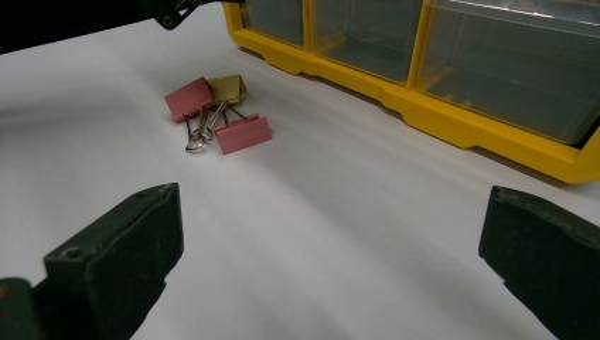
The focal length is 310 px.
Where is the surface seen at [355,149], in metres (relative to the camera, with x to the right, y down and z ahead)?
(0.045, -0.016, 0.242)

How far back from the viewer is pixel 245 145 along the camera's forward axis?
0.824 feet

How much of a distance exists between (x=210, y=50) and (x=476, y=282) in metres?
0.397

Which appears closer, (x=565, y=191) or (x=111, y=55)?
(x=565, y=191)

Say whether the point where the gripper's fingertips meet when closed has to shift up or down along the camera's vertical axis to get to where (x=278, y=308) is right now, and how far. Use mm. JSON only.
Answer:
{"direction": "down", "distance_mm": 63}

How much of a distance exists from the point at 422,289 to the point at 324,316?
0.171ft

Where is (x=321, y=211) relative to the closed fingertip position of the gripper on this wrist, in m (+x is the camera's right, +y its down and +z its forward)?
(0.006, 0.020, 0.087)

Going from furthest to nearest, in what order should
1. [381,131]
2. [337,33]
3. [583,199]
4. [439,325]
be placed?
1. [337,33]
2. [381,131]
3. [583,199]
4. [439,325]

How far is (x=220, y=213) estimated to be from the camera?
0.204 meters

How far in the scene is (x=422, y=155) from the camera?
0.758 feet

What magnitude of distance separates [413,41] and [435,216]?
13.2 cm

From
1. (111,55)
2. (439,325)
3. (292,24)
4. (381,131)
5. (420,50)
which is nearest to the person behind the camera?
(439,325)

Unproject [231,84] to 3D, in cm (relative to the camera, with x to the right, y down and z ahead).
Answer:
(-6.5, -8.2, 29.3)

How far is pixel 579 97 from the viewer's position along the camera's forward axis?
177 mm

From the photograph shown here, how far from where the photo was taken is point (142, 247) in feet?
0.236

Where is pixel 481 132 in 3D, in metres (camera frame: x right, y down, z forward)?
(0.129, -0.026, 0.215)

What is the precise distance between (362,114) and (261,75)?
13.5cm

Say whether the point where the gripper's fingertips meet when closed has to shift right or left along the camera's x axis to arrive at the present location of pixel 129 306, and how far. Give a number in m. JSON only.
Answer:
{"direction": "left", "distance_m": 0.046}

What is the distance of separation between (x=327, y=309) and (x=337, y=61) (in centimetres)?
22.8

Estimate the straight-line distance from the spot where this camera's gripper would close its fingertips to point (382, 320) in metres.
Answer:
0.081

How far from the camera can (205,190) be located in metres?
0.221

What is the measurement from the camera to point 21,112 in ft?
1.058

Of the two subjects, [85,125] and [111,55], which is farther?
[111,55]

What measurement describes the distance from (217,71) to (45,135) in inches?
7.13

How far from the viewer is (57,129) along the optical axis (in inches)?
11.56

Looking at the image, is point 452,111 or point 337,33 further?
point 337,33

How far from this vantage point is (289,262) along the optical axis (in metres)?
0.174
